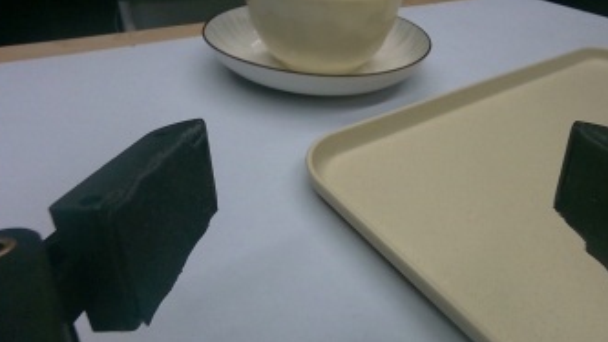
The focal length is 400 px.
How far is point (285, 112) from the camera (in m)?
0.270
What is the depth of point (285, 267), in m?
0.164
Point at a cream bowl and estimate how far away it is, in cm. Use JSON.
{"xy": [324, 4], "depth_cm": 24.8}
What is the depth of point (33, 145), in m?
0.216
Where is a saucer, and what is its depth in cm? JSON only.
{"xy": [232, 37], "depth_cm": 33.8}
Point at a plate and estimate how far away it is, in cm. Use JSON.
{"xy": [435, 174], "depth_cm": 22.2}
